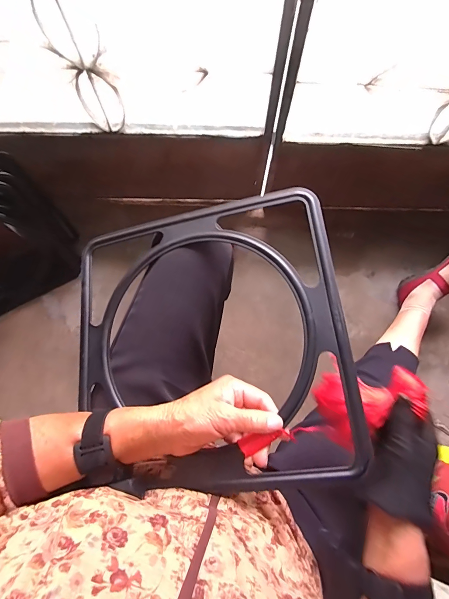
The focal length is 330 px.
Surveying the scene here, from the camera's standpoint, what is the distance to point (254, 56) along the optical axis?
0.61 m

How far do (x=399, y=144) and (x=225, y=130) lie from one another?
0.39 meters

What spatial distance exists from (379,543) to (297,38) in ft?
2.32

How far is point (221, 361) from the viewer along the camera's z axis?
2.896 ft

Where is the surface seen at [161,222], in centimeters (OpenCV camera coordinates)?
(-8.5, -10.4, 45.2)

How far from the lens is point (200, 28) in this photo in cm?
57.7

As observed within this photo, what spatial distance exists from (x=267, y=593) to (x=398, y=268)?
2.916 feet

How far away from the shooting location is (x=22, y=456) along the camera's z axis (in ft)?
1.10

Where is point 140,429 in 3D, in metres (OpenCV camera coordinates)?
(-0.084, 0.130, 0.332)

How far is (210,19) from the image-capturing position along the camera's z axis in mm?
566

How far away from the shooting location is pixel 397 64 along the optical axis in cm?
57.4

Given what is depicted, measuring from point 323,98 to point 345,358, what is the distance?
542mm

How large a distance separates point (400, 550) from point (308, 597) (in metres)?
0.11

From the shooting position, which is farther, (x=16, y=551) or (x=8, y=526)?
(x=8, y=526)

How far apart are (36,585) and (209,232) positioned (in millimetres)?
349

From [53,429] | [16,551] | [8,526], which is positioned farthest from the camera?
[53,429]

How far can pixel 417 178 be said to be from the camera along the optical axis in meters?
1.03

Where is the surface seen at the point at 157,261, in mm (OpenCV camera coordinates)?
(-88, -50, 435)

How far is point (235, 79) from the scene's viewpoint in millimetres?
647

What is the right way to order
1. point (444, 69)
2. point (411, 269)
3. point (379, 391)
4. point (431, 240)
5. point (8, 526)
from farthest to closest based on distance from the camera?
point (431, 240), point (411, 269), point (444, 69), point (379, 391), point (8, 526)

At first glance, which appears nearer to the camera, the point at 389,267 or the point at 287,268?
the point at 287,268

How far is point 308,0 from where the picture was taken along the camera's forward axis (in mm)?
487

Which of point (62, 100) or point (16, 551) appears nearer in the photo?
point (16, 551)
